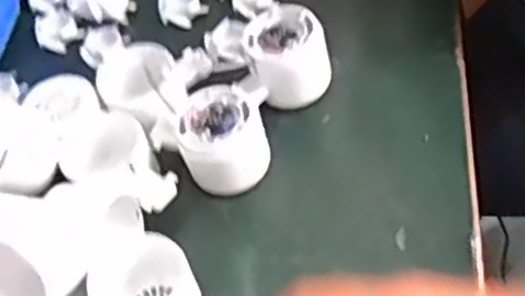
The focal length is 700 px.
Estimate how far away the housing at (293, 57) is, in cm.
52.4
